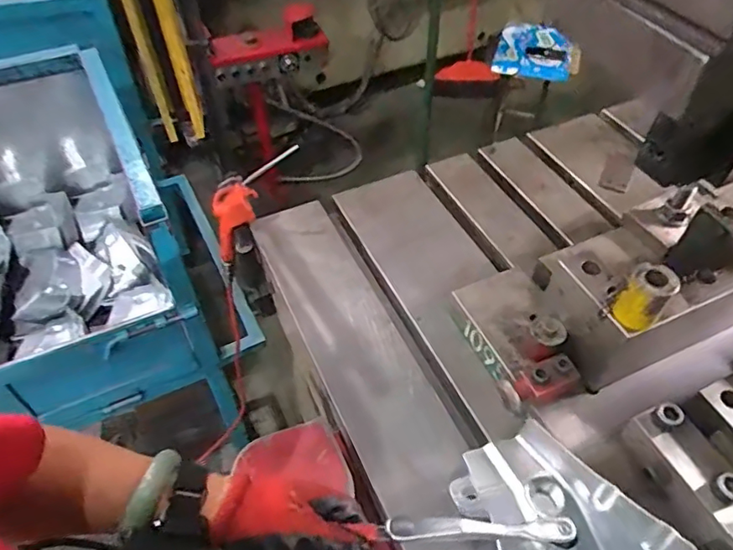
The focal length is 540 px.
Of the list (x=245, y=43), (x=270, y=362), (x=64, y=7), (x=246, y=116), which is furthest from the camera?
(x=246, y=116)

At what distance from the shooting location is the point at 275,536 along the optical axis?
40.4cm

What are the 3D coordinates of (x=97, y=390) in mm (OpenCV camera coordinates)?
(-453, 194, 913)

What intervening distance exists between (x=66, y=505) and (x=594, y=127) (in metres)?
0.946

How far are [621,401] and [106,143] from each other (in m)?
1.075

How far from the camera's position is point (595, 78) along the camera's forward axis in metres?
2.190

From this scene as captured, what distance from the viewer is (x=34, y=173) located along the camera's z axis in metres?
1.162

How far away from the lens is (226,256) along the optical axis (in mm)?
827

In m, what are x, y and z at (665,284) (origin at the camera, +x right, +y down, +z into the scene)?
(0.265, 0.009, 0.480)

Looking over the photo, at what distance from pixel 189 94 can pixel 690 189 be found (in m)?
0.636

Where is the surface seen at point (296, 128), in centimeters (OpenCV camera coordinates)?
(-26.2, -54.7, 202.2)

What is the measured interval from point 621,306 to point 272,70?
131.2 cm

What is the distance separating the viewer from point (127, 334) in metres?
0.870

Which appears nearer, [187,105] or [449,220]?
[187,105]

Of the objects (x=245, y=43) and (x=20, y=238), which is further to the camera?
(x=245, y=43)

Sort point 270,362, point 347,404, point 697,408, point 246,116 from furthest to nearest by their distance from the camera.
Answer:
point 246,116 → point 270,362 → point 347,404 → point 697,408

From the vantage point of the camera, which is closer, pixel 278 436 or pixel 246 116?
pixel 278 436

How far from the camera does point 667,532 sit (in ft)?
1.467

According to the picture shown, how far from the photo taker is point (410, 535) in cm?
43.2

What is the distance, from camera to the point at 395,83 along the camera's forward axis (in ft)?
7.143

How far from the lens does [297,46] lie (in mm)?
1491

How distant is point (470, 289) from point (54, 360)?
0.642m

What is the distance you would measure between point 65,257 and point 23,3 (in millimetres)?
490
